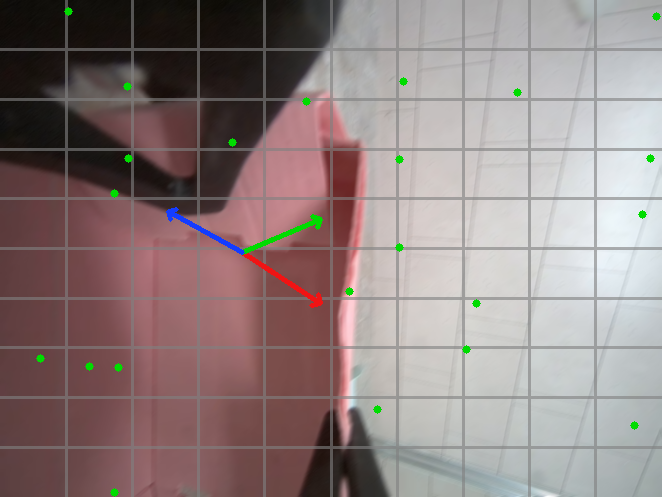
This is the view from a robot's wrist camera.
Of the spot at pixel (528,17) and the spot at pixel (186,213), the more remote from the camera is the spot at pixel (528,17).
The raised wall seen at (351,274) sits 8 centimeters from the camera.
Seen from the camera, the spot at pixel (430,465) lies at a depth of 70 centimeters.
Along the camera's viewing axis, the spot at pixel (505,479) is 66 centimeters out.
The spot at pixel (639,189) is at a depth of 47 centimeters.
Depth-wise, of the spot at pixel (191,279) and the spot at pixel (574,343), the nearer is the spot at pixel (191,279).
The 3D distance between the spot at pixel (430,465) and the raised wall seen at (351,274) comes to 86 centimeters.
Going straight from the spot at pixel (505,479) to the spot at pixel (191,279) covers 90 centimeters.
